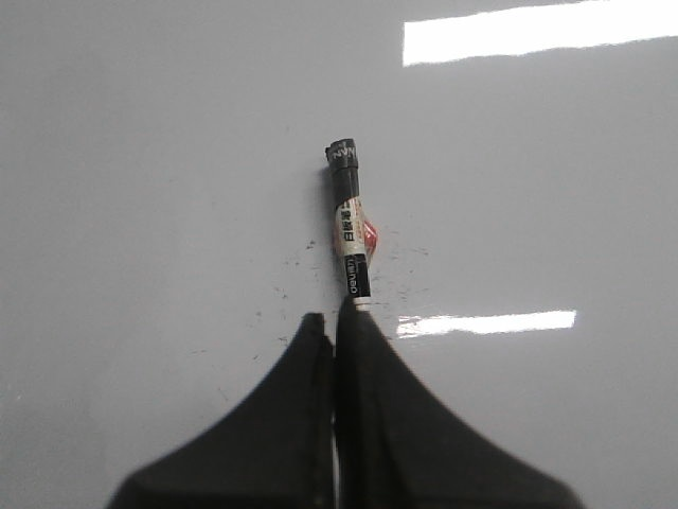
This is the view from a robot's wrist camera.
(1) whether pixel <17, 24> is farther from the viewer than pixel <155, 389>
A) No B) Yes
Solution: B
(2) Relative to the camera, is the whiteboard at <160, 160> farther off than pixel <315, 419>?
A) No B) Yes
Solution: B
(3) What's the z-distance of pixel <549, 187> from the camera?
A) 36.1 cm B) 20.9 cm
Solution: A
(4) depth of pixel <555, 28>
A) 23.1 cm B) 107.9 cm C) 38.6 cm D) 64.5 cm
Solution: C
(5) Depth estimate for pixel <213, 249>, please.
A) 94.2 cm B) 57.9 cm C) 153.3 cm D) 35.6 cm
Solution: D
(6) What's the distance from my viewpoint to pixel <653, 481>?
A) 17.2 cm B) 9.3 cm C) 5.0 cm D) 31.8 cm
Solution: D
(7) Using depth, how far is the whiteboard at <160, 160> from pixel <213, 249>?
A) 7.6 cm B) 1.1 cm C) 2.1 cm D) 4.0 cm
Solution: A
